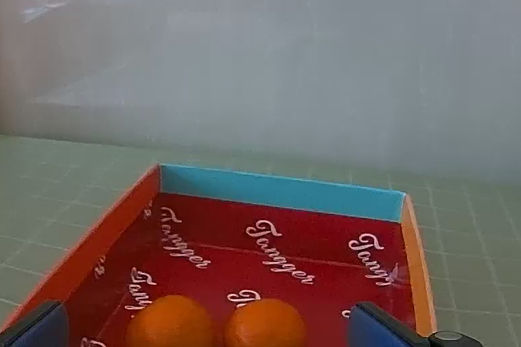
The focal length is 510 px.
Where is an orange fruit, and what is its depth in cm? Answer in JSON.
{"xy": [170, 337], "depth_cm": 22.1}
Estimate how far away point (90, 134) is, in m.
0.590
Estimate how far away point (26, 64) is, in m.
0.578
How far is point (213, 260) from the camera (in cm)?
33.7
